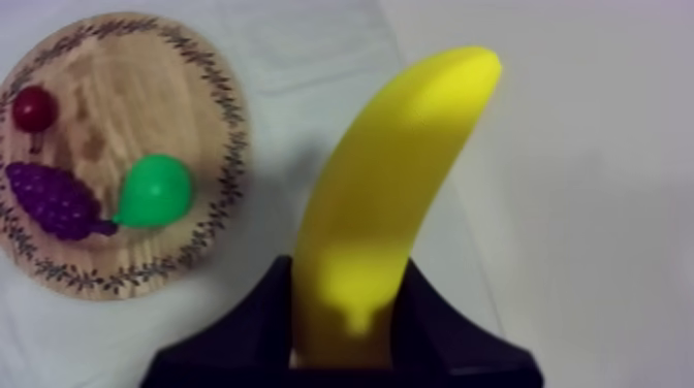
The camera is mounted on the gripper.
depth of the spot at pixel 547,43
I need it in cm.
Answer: 34
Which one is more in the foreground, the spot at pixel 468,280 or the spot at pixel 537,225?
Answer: spot at pixel 537,225
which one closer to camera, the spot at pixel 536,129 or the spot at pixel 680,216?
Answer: spot at pixel 680,216
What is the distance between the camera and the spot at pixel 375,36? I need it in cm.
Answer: 48
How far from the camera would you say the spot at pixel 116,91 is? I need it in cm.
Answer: 35
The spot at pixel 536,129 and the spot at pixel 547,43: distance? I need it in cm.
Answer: 9
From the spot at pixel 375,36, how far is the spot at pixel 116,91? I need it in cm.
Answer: 31
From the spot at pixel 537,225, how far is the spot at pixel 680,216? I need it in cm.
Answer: 17
